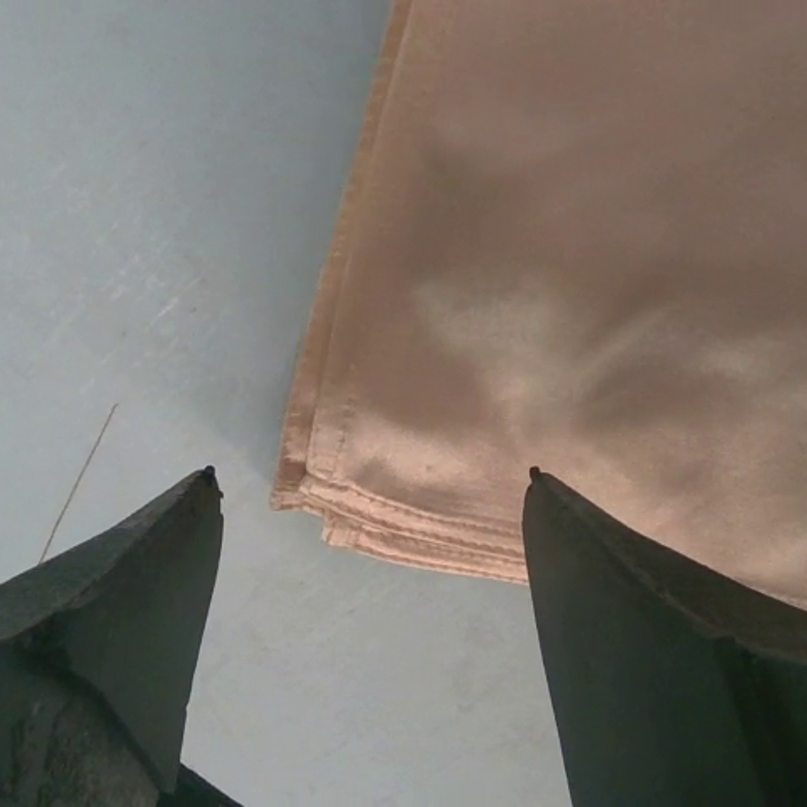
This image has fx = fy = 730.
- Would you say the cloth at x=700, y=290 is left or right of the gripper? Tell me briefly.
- Relative to the end effector, the cloth at x=700, y=290 falls on the right.
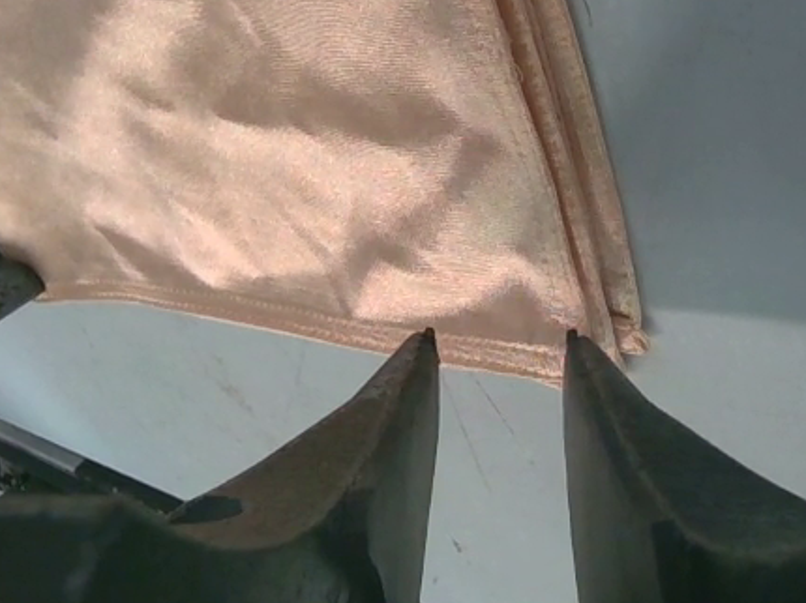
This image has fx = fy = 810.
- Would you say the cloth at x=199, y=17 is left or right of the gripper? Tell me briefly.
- Relative to the end effector, the cloth at x=199, y=17 falls on the left.
